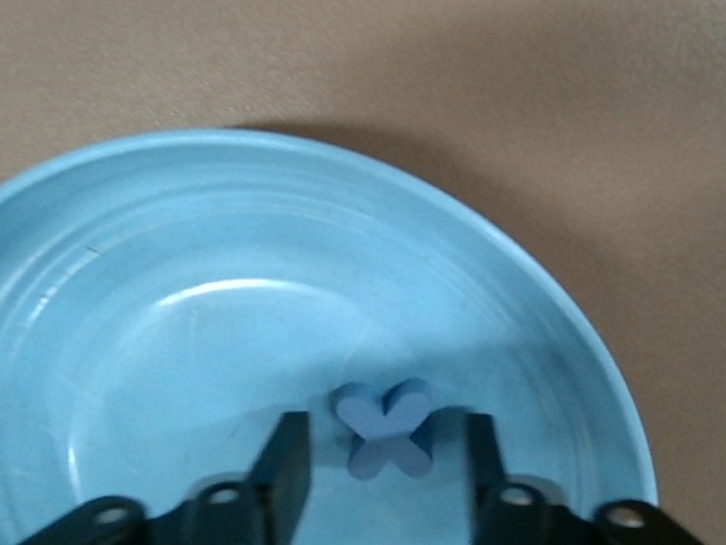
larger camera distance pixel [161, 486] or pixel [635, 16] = pixel [161, 486]
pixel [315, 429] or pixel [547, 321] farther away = pixel [315, 429]
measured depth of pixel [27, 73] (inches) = 6.3
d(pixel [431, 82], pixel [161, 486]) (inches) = 5.3
